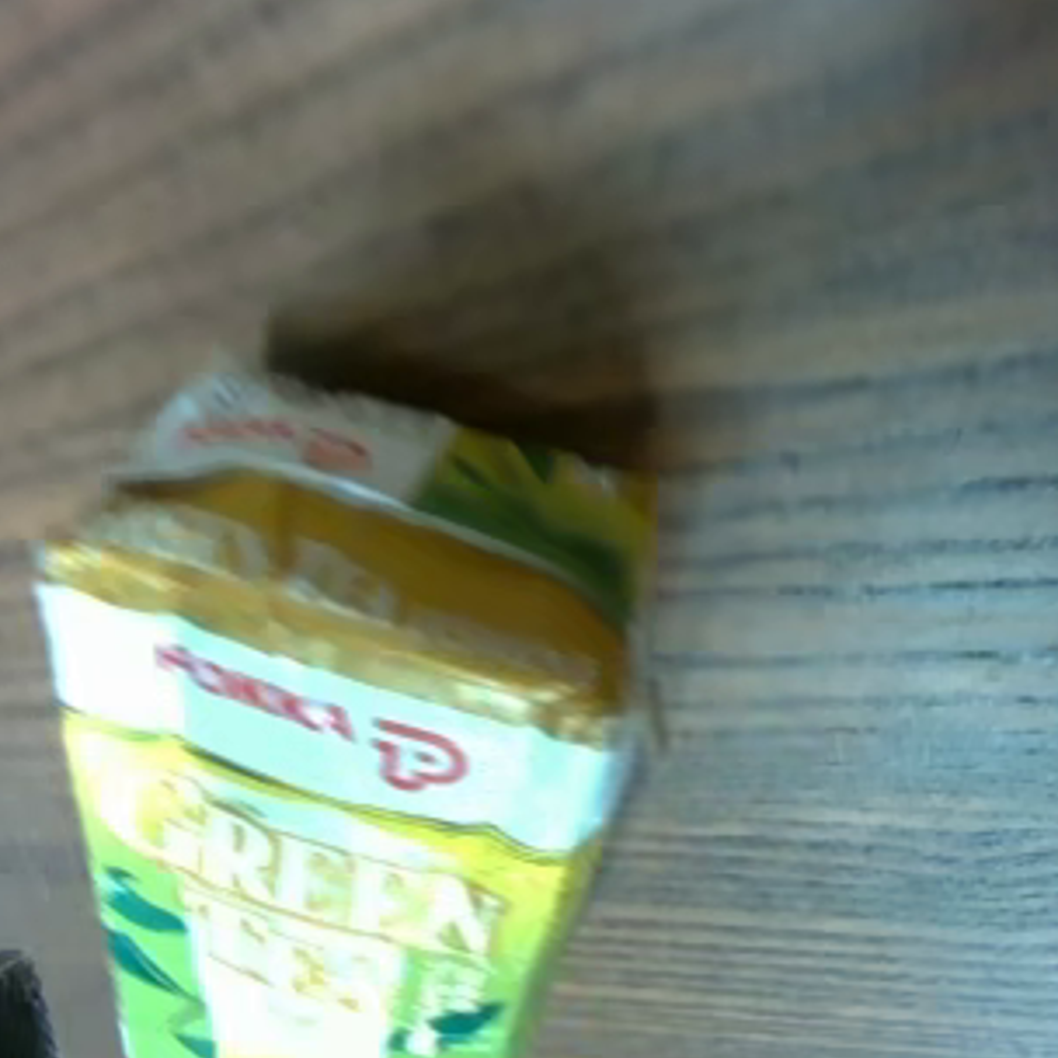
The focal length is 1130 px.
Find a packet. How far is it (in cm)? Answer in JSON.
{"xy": [342, 586], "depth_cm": 9.9}
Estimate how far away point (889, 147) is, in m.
0.10
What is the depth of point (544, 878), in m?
0.11
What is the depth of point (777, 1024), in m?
0.18
